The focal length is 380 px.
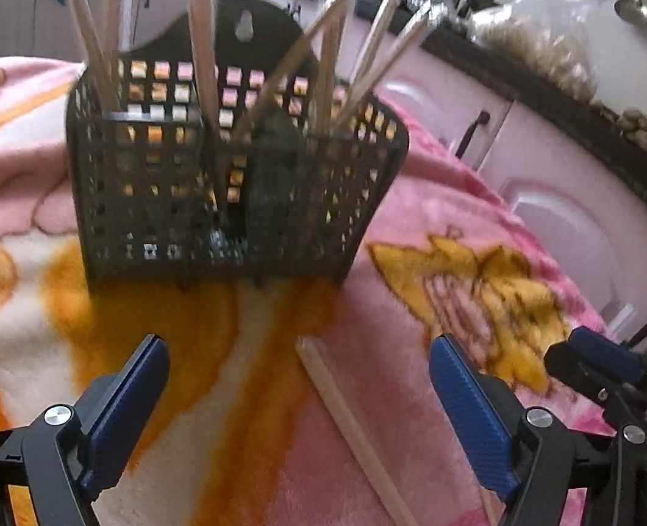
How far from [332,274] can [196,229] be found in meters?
0.106

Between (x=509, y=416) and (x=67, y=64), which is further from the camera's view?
(x=67, y=64)

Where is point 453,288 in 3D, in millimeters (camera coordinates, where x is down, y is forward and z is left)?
(22, 305, -110)

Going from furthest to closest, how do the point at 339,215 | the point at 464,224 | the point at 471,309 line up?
the point at 464,224, the point at 471,309, the point at 339,215

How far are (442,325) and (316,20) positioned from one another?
0.228m

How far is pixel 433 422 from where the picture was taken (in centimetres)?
20.6

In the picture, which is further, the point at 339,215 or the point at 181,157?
the point at 339,215

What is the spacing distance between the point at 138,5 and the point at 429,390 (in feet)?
4.860

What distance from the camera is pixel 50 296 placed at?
0.576ft

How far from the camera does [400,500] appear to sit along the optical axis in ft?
0.535

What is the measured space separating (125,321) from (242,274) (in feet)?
0.261

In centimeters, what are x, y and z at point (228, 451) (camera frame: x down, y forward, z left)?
(9.0, 15.8, 4.3)

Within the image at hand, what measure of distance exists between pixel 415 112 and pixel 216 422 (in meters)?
0.641

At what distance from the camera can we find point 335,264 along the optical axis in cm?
25.9

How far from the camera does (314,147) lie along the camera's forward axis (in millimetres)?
184

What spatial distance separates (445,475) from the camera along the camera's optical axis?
18.1 centimetres

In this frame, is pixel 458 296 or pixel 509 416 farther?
pixel 458 296

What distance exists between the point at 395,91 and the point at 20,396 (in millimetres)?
742

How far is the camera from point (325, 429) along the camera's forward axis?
0.184m

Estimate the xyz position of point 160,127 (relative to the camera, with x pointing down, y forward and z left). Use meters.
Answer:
(-0.059, 0.147, 0.072)

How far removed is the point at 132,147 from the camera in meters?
0.148

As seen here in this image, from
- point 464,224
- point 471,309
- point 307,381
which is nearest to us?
point 307,381

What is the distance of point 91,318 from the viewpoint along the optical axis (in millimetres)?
179
